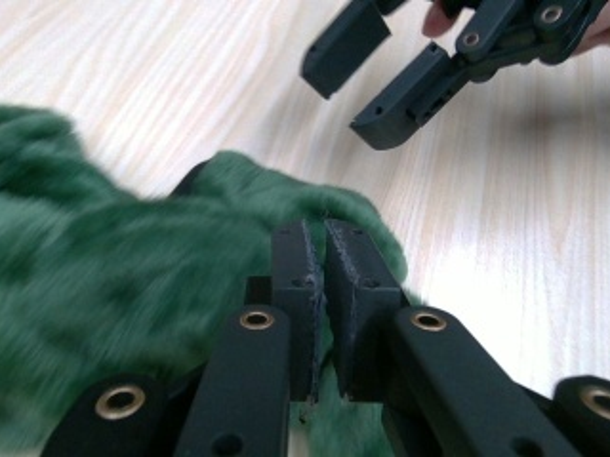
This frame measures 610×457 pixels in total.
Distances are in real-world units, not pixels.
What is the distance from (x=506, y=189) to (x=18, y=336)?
0.775 ft

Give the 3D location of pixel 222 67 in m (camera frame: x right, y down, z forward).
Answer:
(-0.055, -0.107, 0.271)

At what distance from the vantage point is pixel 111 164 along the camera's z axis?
22.0cm

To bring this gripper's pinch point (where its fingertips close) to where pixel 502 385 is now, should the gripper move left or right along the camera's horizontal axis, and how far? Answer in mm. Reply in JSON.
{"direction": "right", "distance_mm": 25}

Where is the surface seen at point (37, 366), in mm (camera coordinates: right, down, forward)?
(-79, 41, 117)

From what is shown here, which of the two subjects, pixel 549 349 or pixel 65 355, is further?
pixel 549 349

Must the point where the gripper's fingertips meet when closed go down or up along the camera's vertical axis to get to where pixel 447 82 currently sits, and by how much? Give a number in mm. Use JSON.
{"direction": "up", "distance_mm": 62}

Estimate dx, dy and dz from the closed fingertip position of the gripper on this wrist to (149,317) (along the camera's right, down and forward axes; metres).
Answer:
(-0.051, 0.020, 0.011)

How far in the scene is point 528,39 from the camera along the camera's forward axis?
146 mm

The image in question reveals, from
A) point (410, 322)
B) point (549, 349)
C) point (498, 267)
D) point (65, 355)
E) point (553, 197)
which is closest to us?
point (410, 322)

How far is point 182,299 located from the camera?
12.7cm

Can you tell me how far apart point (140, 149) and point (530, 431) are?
0.224 meters

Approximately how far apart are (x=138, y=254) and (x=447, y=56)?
0.132 metres

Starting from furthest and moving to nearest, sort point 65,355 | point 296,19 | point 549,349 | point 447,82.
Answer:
1. point 296,19
2. point 549,349
3. point 447,82
4. point 65,355

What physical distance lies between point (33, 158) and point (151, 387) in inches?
5.47

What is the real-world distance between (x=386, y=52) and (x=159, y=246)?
226mm

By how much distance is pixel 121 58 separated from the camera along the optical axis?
26.7cm

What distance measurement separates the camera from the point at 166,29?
287mm

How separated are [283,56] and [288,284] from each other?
0.784 feet

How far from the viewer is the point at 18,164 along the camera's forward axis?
0.154 meters

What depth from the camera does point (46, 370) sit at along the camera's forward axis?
0.380 ft

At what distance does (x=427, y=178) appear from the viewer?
0.234 metres

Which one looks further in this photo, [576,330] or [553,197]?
[553,197]

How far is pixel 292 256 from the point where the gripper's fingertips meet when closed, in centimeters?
2.2

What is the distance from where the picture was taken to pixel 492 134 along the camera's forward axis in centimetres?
25.5

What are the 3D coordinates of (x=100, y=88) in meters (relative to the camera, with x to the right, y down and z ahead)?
(-0.128, -0.088, 0.251)

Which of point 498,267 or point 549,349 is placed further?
point 498,267
